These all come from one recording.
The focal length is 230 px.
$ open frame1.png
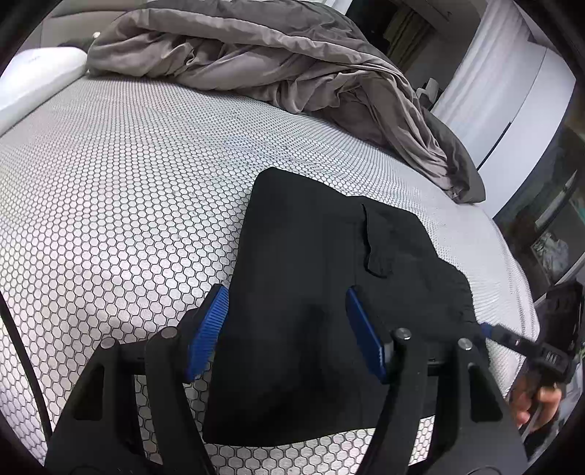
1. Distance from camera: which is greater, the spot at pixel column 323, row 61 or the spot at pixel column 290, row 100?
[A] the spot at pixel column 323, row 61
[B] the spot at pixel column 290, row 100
B
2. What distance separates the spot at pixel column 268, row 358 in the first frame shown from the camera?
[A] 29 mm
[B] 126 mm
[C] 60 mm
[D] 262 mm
B
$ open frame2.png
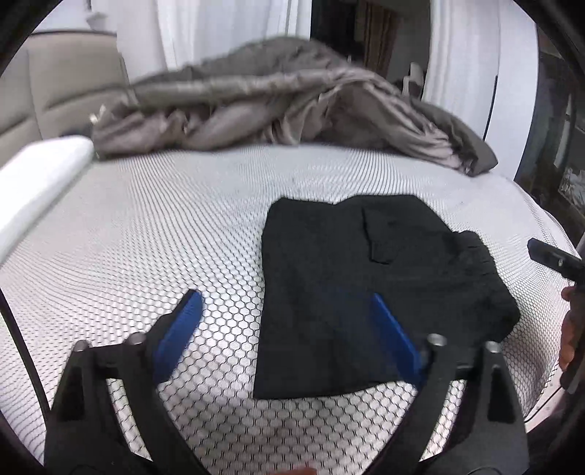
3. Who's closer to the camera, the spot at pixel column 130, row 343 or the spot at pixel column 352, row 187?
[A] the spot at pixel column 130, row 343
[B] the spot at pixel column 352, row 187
A
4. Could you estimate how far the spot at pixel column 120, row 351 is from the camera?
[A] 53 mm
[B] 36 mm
A
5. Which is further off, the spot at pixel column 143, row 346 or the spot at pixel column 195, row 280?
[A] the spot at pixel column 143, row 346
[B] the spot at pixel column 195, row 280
B
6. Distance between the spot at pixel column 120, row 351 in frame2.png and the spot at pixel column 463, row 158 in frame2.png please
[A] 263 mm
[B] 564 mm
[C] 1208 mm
C
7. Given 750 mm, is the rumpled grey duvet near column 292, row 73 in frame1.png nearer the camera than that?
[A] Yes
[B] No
A
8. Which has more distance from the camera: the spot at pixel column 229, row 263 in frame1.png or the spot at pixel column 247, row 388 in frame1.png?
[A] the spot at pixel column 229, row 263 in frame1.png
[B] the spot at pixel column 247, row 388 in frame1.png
A
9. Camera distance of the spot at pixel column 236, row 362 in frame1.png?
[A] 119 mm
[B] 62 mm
A
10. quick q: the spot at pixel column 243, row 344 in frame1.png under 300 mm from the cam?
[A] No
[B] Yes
B
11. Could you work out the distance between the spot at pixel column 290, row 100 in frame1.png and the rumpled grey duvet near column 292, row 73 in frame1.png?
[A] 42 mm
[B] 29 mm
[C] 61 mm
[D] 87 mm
D
